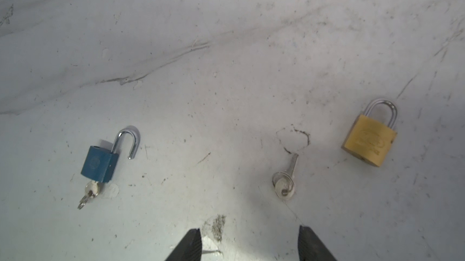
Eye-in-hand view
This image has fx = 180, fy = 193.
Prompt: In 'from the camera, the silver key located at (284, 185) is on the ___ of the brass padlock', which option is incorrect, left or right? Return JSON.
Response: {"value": "right"}

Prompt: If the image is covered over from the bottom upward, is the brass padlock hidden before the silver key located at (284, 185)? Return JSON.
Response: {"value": "no"}

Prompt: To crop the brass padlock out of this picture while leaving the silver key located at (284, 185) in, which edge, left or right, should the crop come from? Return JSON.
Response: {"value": "right"}

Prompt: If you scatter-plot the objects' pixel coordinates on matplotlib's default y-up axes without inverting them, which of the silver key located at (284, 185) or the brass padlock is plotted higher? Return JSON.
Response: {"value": "the silver key"}

